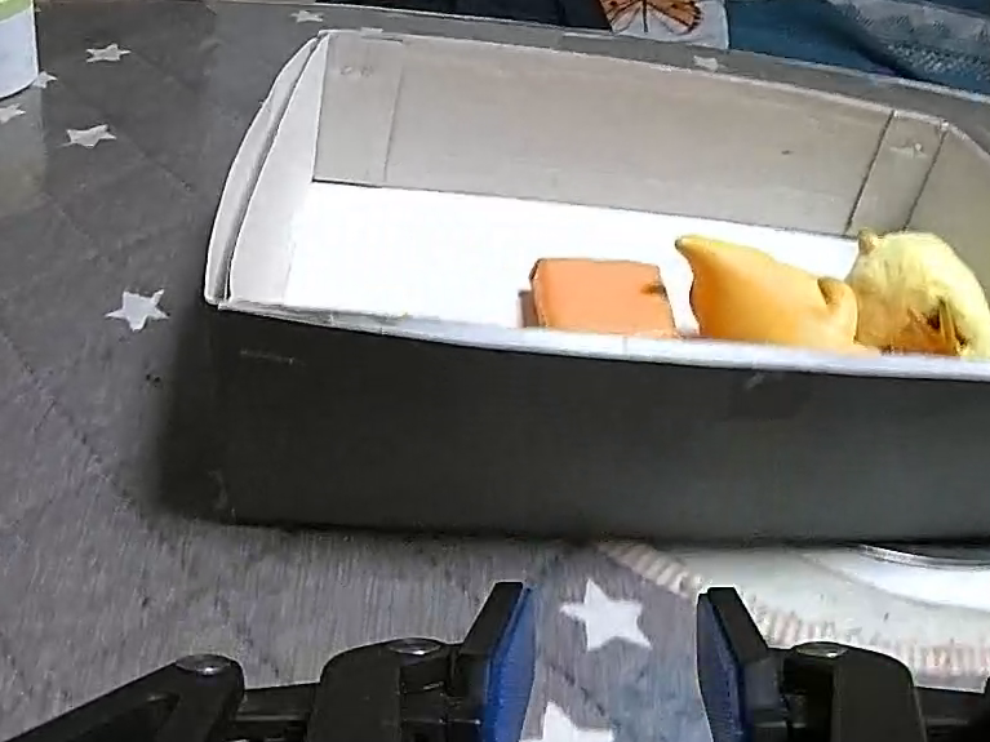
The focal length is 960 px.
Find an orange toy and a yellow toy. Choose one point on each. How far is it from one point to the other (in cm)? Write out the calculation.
Orange toy: pixel (612, 298), depth ≈ 30.9 cm
Yellow toy: pixel (749, 298), depth ≈ 29.4 cm
Gap in the image plane ≈ 4.2 cm
Depth gap = 30.9 − 29.4 = 1.5 cm
Total distance = √(gap in the image plane² + depth gap²) = √(4.2² + 1.5²) = 4.5 cm
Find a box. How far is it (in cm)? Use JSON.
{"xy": [404, 176], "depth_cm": 37.5}
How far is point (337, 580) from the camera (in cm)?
23.4
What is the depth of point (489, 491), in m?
0.24
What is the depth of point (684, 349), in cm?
22.1
